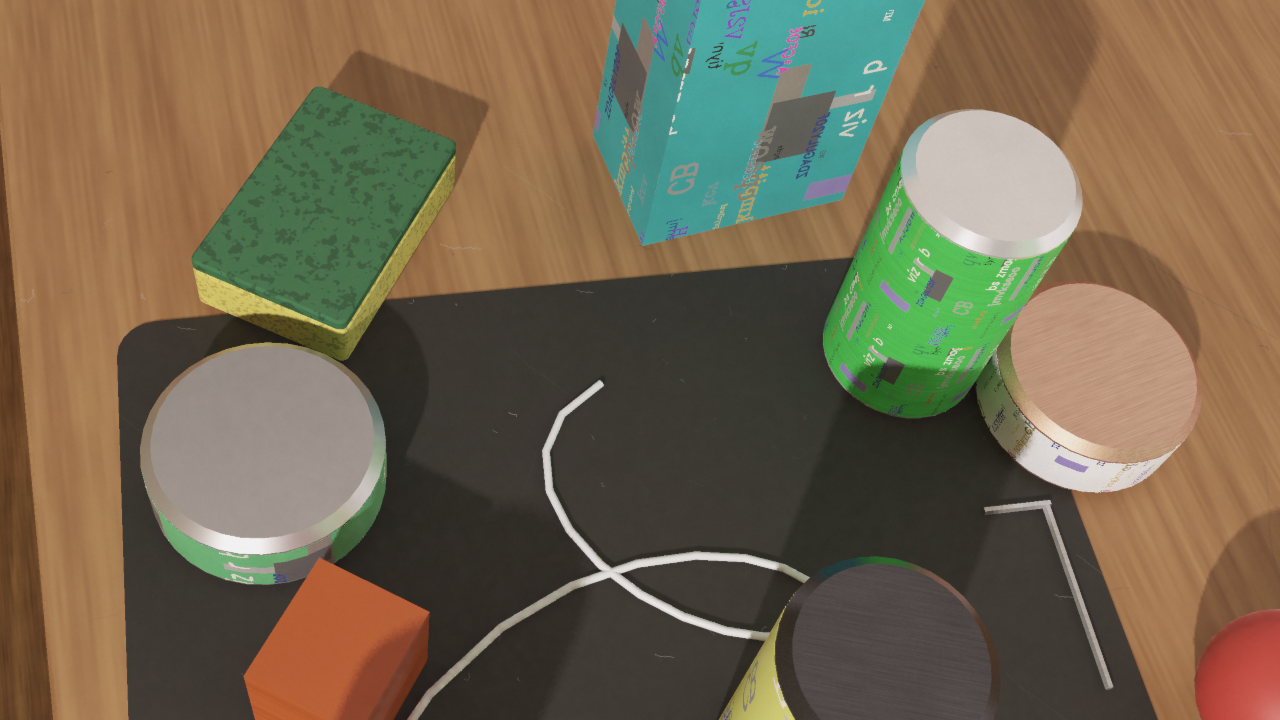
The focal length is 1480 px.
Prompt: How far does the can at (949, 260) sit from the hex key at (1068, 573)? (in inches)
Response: 6

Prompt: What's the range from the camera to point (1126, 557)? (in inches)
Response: 23

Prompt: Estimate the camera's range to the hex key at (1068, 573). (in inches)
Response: 23

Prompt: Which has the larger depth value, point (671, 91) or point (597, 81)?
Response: point (597, 81)

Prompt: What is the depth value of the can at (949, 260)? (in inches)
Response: 20

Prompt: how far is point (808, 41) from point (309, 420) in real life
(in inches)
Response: 9

